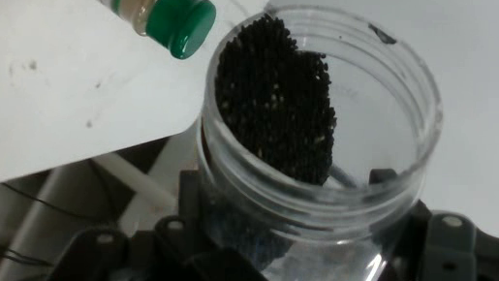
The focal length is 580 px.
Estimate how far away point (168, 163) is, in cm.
118.6
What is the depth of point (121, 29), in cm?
46.7
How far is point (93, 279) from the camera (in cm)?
12.2
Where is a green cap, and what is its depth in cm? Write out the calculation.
Location: (181, 17)
Edge pixels: (153, 8), (206, 37)
Apparent span = sqrt((206 - 153)^2 + (37 - 8)^2) = 60 px
Real span ≈ 3.4 cm
Depth = focal length * real span / apparent span = 580 * 3.4 / 60 = 32.9 cm
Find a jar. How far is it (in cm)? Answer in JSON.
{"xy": [311, 235], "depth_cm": 14.9}
